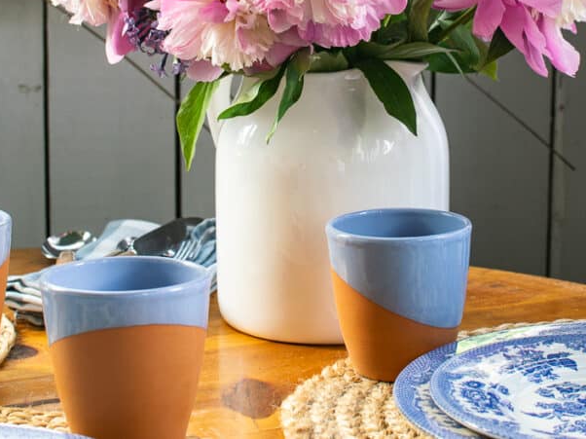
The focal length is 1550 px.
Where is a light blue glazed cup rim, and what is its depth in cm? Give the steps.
Position in the image: (114, 262)
Endpoints: (38, 279), (211, 275)
Span in the image = √((211 - 38)² + (279 - 275)²) = 173 px
Actual span ≈ 10.3 cm
Distance = focal length × actual span / span in the image = 1550 × 10.3 / 173 = 92.3 cm
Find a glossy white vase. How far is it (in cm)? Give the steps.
Position in the image: (312, 194)
Endpoints: (225, 319), (408, 64)
Span in the image = √((408 - 225)² + (319 - 64)²) = 314 px
Actual span ≈ 23.2 cm
Distance = focal length × actual span / span in the image = 1550 × 23.2 / 314 = 114.5 cm
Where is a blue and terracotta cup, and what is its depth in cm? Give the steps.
Position in the image: (397, 283)
Endpoints: (379, 380), (413, 209)
Span in the image = √((413 - 379)² + (380 - 209)²) = 174 px
Actual span ≈ 11.5 cm
Distance = focal length × actual span / span in the image = 1550 × 11.5 / 174 = 102.4 cm
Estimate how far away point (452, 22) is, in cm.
115.8
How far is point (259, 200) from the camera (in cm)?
115.5
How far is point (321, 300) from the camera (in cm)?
114.3
